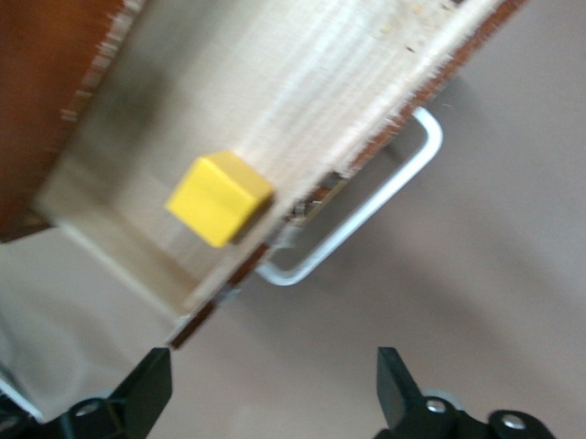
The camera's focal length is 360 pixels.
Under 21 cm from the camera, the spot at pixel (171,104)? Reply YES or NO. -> NO
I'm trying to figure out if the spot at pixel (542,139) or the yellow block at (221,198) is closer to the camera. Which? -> yellow block at (221,198)
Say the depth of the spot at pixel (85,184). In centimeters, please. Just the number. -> 30
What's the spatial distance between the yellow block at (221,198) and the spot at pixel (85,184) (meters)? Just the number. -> 0.14
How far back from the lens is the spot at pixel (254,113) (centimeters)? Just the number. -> 27
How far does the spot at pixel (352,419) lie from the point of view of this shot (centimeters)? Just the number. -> 48
